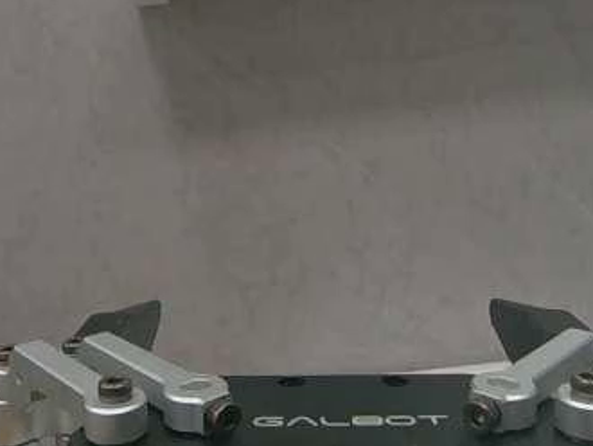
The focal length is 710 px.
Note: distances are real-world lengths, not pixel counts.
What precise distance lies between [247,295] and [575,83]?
0.363 metres

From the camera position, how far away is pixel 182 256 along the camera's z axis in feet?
2.208

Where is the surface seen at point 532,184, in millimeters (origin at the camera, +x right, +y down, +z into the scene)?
(219, -36, 658)

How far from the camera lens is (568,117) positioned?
0.648m

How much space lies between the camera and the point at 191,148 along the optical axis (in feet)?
2.153

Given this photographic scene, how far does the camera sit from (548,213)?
0.662 m

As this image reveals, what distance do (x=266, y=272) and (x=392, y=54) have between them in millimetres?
234

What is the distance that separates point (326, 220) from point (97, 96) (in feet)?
0.794

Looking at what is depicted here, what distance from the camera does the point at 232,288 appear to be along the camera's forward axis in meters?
0.677

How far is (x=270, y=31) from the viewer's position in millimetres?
638

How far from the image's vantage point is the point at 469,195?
660mm

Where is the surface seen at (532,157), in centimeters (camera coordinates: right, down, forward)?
(21.9, -6.1, 65.4)

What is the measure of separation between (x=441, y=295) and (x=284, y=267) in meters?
0.149

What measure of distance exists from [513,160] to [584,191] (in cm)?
7.3

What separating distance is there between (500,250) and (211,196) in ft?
0.902

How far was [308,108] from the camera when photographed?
649 mm

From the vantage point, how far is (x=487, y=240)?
0.667m

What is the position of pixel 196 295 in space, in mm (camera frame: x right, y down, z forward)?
(-94, 68, 679)
